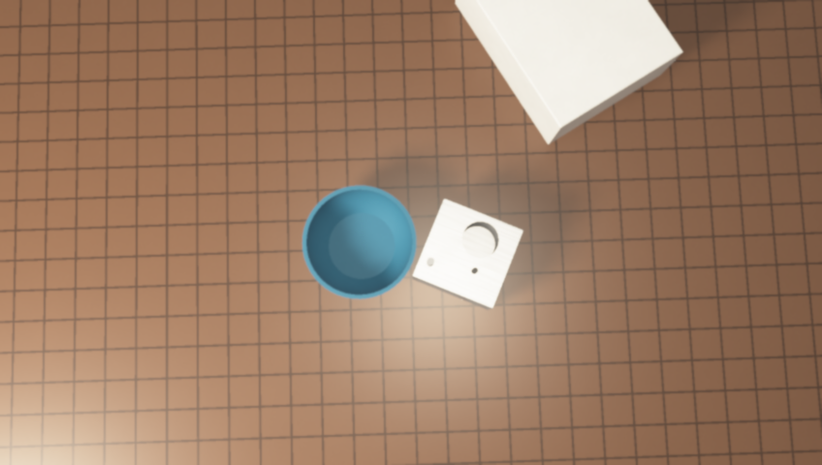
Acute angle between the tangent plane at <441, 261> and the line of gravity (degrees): 90
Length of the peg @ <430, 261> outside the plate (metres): 0.02
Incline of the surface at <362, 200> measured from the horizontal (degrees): 62
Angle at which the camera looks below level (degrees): 83
